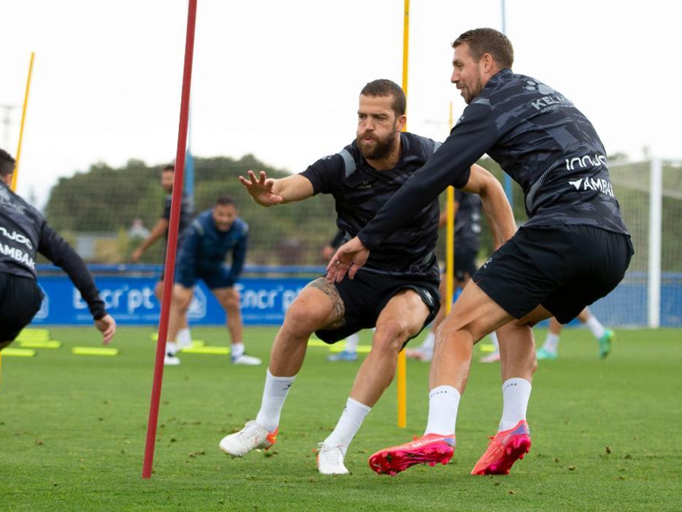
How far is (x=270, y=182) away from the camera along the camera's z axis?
1046 cm

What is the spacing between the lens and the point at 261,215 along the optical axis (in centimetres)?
4937

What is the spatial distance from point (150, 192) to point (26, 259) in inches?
1250

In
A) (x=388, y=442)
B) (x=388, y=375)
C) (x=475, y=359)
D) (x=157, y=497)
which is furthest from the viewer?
(x=475, y=359)

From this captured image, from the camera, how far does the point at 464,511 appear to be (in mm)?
8206

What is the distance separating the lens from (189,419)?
49.0ft

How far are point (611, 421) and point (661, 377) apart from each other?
24.7 ft

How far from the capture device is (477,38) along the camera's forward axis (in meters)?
9.71

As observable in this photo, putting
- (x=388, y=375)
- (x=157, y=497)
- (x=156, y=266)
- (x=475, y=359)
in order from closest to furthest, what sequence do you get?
(x=157, y=497)
(x=388, y=375)
(x=475, y=359)
(x=156, y=266)

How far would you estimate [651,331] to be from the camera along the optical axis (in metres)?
43.4

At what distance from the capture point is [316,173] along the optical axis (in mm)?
11124

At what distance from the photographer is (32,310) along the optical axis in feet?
44.9

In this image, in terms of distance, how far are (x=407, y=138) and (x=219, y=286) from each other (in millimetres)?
14466

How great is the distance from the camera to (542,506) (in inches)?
332

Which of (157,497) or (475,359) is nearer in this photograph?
(157,497)

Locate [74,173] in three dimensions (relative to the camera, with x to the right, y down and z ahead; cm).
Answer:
(-503, -156, 4272)

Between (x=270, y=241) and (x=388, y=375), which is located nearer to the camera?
(x=388, y=375)

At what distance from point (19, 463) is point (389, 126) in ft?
7.80

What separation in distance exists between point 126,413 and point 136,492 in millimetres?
6696

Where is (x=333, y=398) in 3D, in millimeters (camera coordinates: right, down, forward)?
(-62, 1117, 17750)

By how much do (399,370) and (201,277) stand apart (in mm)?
12555

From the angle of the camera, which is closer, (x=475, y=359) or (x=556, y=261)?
(x=556, y=261)

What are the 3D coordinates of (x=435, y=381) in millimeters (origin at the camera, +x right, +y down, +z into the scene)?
(394, 526, 9463)
